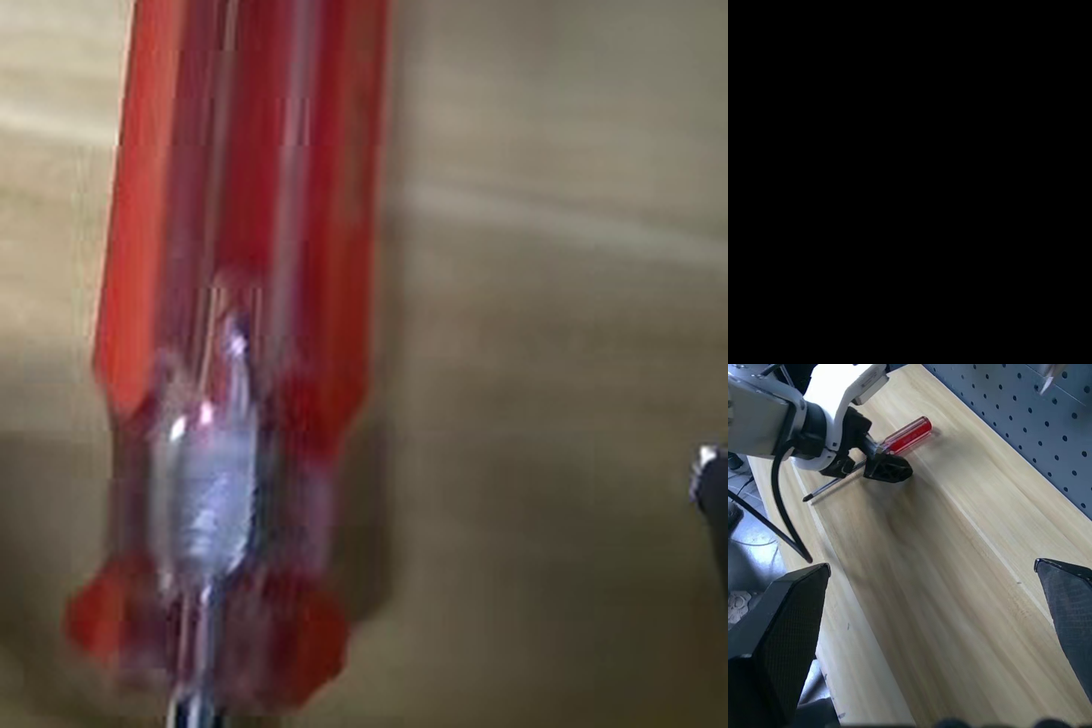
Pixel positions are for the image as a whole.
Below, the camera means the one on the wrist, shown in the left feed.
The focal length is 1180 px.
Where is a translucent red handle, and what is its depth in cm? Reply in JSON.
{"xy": [247, 263], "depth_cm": 9.8}
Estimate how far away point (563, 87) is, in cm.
11.8
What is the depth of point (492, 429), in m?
0.110
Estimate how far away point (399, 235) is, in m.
0.116
